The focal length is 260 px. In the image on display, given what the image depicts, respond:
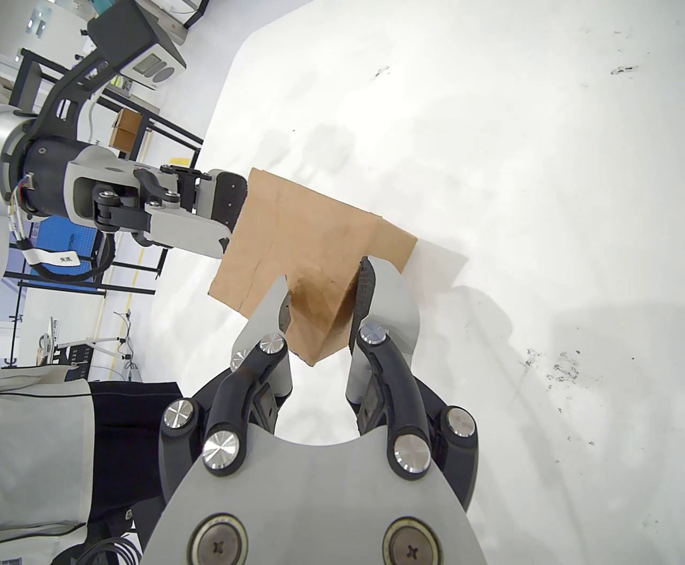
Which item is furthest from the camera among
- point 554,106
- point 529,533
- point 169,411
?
point 554,106

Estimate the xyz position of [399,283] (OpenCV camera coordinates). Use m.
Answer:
(0.030, 0.004, 0.103)

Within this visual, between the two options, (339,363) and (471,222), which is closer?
(471,222)

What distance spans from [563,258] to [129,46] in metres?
0.27

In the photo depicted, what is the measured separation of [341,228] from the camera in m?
0.12

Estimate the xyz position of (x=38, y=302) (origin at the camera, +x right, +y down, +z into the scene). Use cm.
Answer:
(-330.9, 30.4, 285.4)

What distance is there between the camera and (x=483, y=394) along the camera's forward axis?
14.2 centimetres

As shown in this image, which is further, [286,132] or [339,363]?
[286,132]

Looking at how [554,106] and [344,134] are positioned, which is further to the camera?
[344,134]

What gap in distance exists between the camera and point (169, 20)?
294.5cm

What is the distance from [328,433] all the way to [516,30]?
0.33m

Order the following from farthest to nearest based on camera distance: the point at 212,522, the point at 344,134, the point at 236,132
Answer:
the point at 236,132, the point at 344,134, the point at 212,522

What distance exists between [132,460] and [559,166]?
952 mm

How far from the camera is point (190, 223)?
0.488 ft

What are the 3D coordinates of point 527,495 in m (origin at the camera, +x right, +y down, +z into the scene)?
(0.106, 0.114, 0.120)

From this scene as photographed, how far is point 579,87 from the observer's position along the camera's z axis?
12.8cm

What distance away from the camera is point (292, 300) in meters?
0.13

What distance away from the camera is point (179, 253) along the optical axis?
49.0 cm

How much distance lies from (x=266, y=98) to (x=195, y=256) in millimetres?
275

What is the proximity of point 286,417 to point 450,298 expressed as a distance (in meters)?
0.19

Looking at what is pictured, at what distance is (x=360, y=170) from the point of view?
0.23 metres

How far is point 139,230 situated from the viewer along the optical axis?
15.4 centimetres
